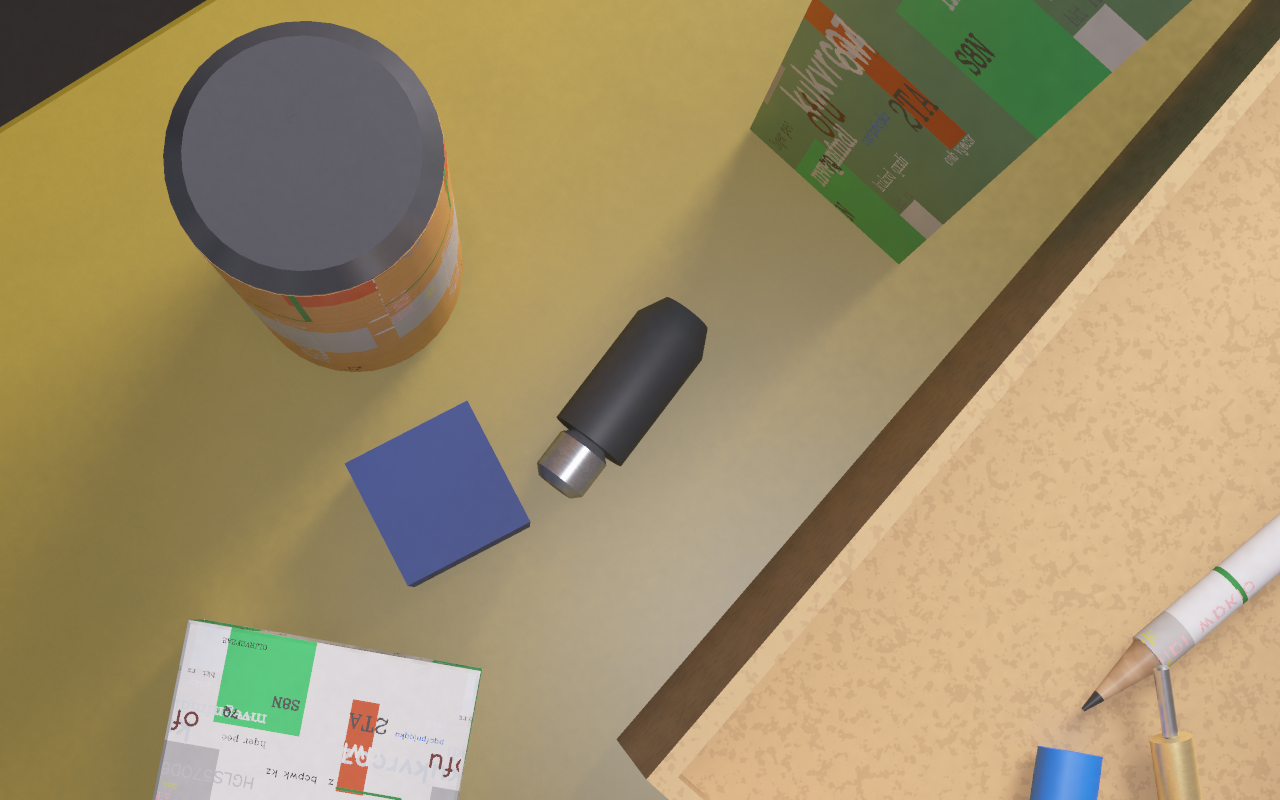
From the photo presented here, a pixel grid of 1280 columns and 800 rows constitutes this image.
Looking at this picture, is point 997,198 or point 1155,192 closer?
point 1155,192

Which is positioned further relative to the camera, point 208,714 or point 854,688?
point 854,688

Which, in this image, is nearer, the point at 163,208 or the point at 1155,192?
the point at 1155,192

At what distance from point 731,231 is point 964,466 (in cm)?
8.4

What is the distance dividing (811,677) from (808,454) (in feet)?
0.184

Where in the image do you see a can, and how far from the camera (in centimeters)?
(320, 191), 38.3 centimeters

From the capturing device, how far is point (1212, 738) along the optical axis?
515 mm

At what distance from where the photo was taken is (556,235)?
20.50 inches

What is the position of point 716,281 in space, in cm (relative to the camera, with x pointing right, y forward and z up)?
(2.0, 52.2, 3.0)

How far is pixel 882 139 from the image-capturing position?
0.452 m

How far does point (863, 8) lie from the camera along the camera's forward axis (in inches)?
15.60

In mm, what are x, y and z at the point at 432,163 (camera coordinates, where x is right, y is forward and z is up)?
(-39, 387, 45)

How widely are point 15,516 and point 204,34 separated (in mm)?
130

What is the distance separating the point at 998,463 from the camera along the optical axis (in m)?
0.518

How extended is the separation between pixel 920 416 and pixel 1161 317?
0.320 ft

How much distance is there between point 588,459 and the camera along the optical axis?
499mm

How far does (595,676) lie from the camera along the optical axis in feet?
1.673

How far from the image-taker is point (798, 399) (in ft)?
1.706
